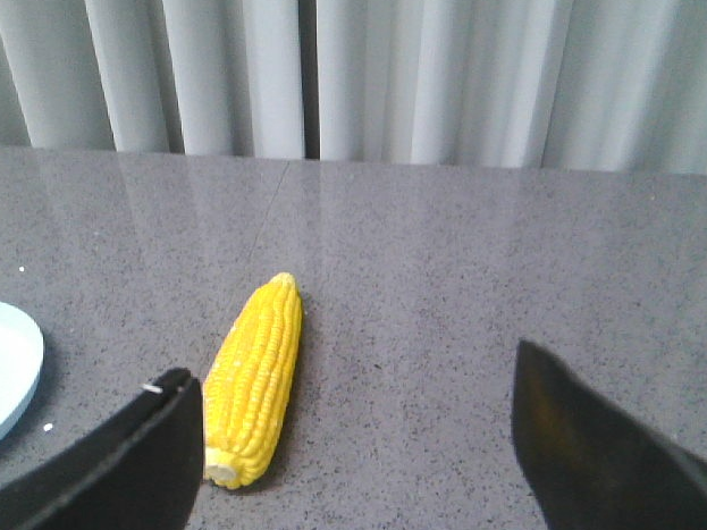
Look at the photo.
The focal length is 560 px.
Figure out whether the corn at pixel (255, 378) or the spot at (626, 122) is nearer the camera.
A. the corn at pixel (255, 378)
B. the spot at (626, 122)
A. the corn at pixel (255, 378)
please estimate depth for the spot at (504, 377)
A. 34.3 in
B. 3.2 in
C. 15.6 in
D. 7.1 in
C. 15.6 in
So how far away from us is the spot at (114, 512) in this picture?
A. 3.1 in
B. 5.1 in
A. 3.1 in
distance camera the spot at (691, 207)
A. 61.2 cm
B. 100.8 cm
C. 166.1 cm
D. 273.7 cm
A. 61.2 cm
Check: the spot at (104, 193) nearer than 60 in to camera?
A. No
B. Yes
B. Yes
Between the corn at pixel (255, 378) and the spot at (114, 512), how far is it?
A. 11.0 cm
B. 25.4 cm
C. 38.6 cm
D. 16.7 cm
B. 25.4 cm
